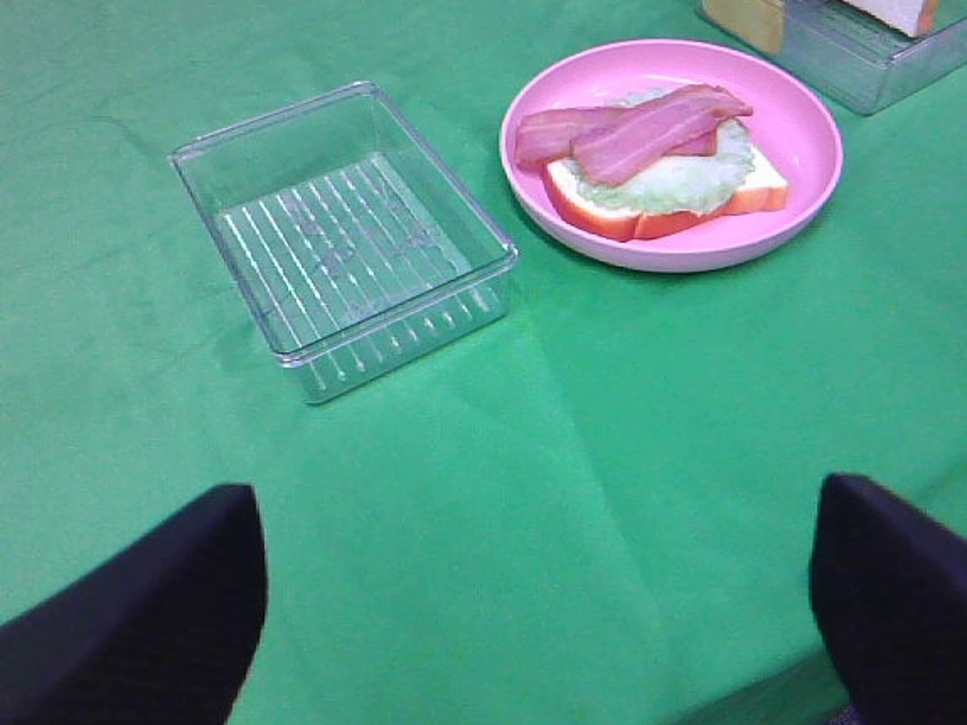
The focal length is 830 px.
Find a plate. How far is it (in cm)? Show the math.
Pixel: (792, 127)
Endpoints: (501, 155), (841, 155)
Apparent size = 841 - 501 = 340 px
True size ≈ 20.8 cm
Depth = focal length * true size / apparent size = 830 * 20.8 / 340 = 50.8 cm
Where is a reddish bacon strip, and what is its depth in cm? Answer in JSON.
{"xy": [642, 135], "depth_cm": 51.6}
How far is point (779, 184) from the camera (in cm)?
50.2
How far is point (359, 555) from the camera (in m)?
0.378
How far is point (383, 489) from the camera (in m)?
0.400
